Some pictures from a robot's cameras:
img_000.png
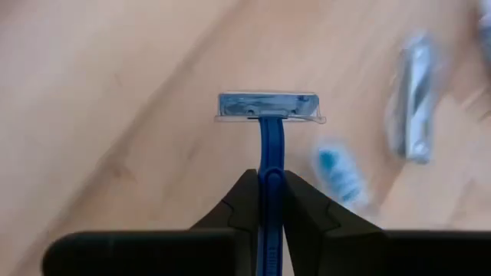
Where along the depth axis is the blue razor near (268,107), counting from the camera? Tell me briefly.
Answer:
Looks like 105 mm.
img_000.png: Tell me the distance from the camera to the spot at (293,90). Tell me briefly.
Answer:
Maybe 140 mm.
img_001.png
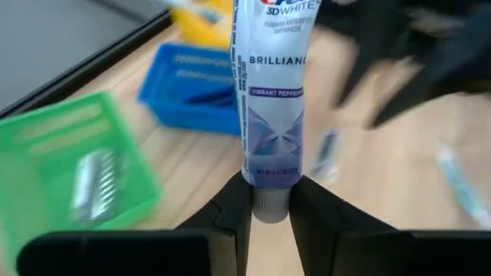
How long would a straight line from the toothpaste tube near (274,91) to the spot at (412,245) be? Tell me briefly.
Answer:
About 49 mm apart.
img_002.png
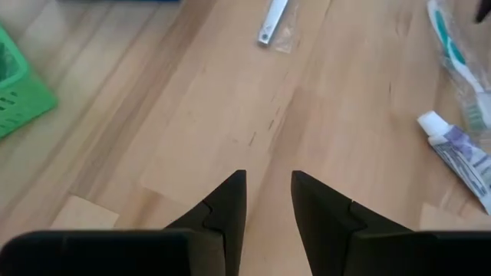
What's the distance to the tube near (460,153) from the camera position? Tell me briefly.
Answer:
Roughly 209 mm.
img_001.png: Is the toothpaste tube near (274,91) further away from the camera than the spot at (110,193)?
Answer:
no
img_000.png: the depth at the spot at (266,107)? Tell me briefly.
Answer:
The depth is 105 mm.
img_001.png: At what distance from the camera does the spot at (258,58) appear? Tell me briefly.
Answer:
Estimated at 70 mm.
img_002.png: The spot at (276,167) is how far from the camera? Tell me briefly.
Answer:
Maybe 211 mm.
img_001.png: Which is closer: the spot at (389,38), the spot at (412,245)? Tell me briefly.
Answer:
It looks like the spot at (412,245) is nearer.
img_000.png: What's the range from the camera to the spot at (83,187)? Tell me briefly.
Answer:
About 114 mm from the camera.
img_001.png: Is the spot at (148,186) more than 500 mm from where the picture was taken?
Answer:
no
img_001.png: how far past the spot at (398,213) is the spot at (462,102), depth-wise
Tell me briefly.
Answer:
140 mm farther.
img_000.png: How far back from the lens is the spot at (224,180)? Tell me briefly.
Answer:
About 129 mm.
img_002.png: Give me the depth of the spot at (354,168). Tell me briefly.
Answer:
217 mm, roughly.
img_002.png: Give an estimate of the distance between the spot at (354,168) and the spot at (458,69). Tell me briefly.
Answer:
That's roughly 159 mm.
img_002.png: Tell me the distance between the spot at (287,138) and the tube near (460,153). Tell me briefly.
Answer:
My estimate is 146 mm.
